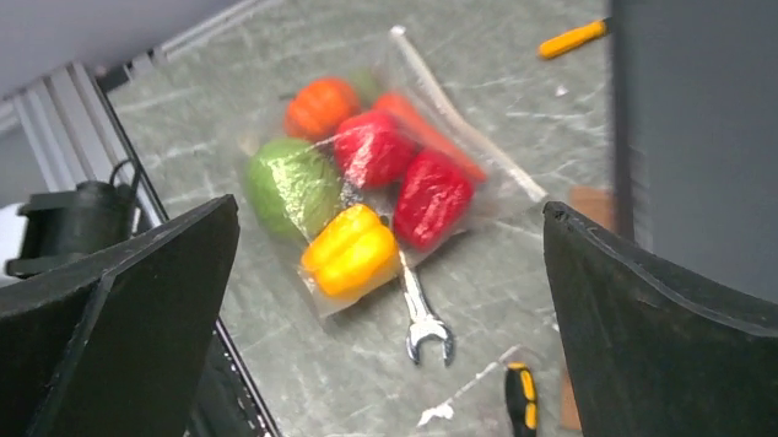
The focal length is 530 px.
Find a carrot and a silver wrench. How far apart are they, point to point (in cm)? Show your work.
Carrot: pixel (392, 102), depth ≈ 57.2 cm
Silver wrench: pixel (428, 325), depth ≈ 49.5 cm
Gap across the image ≈ 21.6 cm
Depth gap = 57.2 - 49.5 = 7.7 cm
Straight-line distance = √(gap across the image² + depth gap²) = √(21.6² + 7.7²) = 22.9 cm
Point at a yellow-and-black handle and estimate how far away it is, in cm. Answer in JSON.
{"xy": [522, 408], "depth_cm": 44.4}
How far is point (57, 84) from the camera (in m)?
0.649
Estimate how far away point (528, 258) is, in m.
0.523
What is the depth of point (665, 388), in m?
0.077
